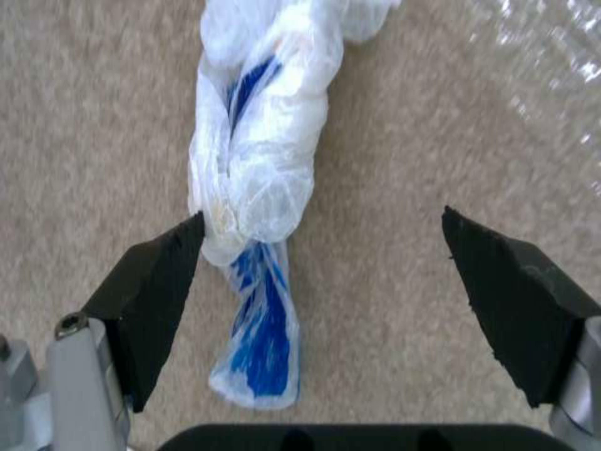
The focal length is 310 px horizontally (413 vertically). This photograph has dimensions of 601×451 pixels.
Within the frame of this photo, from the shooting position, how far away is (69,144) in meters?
0.161

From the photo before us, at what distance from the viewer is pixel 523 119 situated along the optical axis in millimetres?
116

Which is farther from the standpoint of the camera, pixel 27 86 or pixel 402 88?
pixel 27 86

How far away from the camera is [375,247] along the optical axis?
0.133m

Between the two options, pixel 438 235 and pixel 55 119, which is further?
pixel 55 119

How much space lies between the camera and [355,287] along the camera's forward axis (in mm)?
137

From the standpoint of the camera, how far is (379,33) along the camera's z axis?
125mm

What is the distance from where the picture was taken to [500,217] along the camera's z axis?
0.122 meters

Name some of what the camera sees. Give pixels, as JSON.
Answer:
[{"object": "twisted white-and-blue plastic wrapper", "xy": [256, 201]}]

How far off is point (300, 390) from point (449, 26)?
136 millimetres

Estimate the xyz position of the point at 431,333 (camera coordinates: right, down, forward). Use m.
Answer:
(0.056, 0.035, 0.132)

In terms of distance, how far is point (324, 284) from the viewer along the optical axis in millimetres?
140

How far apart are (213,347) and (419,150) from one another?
4.72 inches

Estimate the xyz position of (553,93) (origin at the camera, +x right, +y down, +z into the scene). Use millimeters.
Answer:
(94, -37, 114)

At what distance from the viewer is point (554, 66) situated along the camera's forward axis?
0.370 feet

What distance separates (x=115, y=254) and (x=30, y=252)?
0.057 m

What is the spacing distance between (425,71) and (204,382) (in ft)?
0.497
